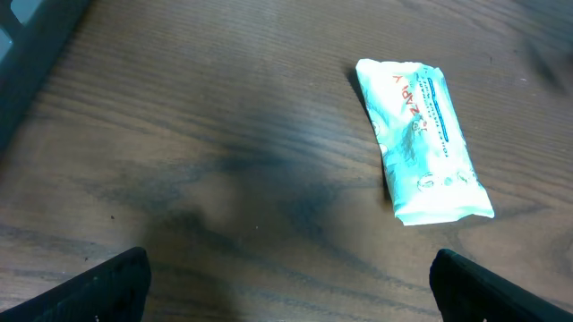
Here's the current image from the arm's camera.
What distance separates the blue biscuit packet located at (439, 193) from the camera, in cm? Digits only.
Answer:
18.1
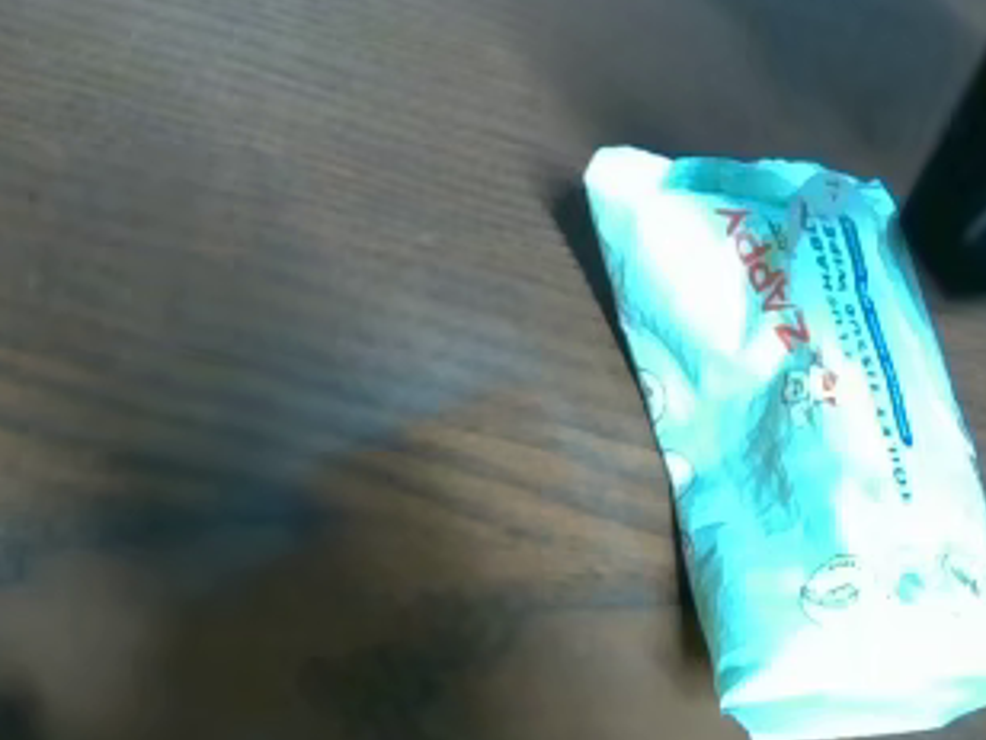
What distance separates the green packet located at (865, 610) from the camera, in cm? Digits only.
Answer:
18.1
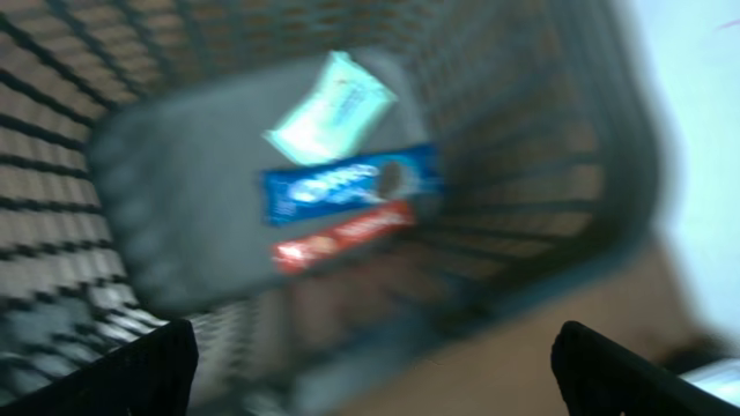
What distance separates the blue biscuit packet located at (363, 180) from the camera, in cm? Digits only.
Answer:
41.6
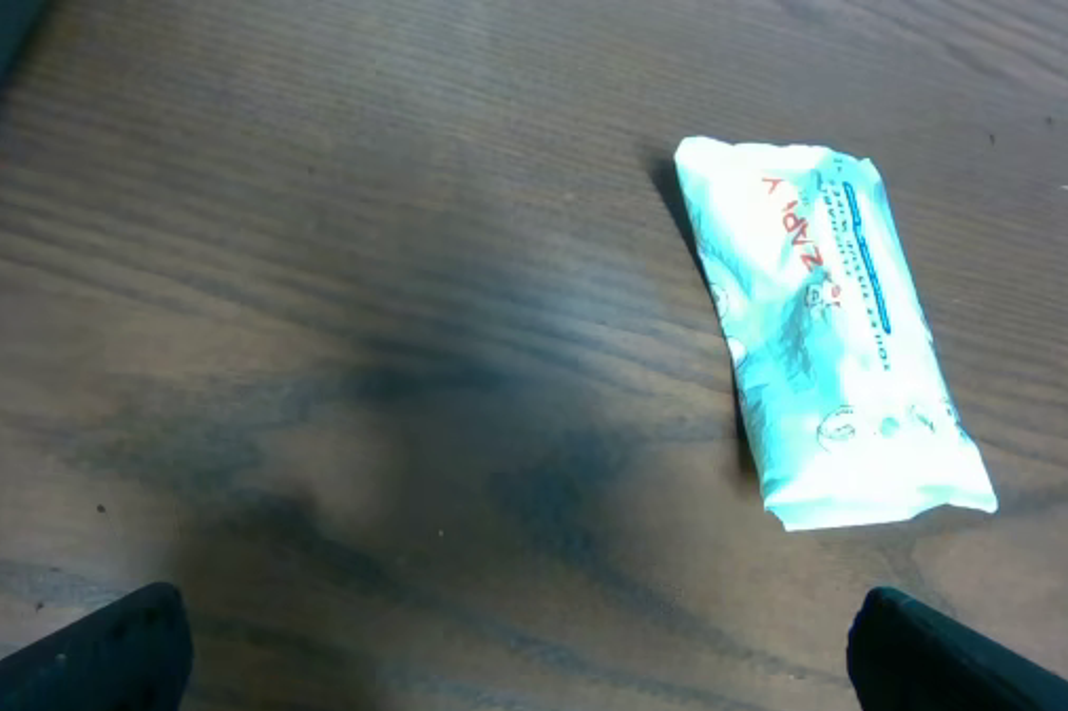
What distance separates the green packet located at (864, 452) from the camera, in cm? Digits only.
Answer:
18.1
